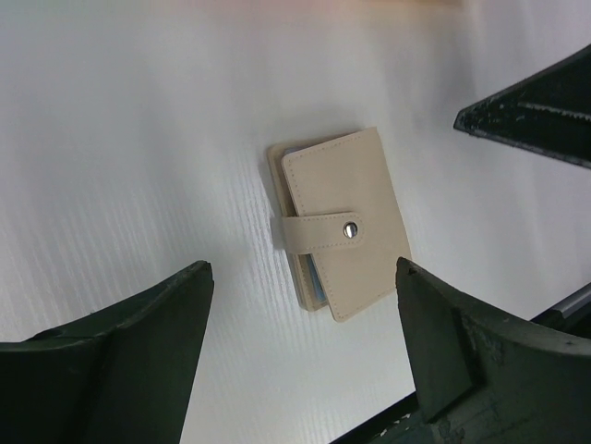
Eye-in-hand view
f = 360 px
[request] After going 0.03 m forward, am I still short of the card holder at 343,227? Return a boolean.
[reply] true
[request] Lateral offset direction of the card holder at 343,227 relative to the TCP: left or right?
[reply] right
